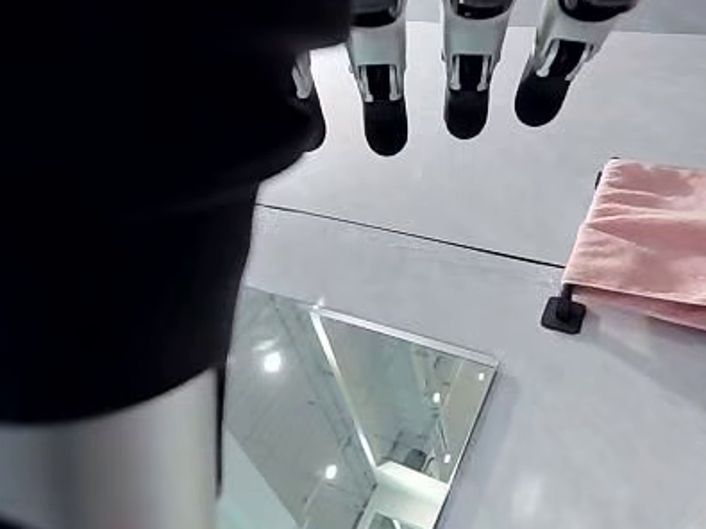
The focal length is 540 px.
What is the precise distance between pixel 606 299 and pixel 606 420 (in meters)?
0.189

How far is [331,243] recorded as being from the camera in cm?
110.2

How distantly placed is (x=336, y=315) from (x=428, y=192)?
0.350 m

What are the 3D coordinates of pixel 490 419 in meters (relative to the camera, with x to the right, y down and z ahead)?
(0.198, 0.221, 0.759)

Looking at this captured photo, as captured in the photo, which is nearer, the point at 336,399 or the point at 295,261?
the point at 336,399

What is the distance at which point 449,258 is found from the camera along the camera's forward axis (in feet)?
3.245

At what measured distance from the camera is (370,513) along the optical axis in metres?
0.737

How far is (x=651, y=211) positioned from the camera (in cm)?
86.1

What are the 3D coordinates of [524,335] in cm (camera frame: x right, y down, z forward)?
(27.3, 11.2, 83.5)

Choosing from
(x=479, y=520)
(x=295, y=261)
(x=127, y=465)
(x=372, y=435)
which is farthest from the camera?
(x=295, y=261)

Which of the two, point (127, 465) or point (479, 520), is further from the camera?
point (479, 520)

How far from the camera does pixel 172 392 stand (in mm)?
69

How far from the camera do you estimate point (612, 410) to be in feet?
2.350

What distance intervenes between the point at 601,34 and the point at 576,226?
919mm

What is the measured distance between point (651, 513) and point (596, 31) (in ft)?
2.239

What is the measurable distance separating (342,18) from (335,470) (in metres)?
0.801

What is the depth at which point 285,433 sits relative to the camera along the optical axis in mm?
854

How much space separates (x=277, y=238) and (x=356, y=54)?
1025 mm

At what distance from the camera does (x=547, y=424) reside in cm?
72.8

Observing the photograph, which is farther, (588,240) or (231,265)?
(588,240)

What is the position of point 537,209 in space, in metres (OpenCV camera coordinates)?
(0.360, -0.107, 1.019)

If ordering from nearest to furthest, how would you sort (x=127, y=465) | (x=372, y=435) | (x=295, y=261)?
(x=127, y=465) → (x=372, y=435) → (x=295, y=261)

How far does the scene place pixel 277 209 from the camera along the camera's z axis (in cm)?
122.5
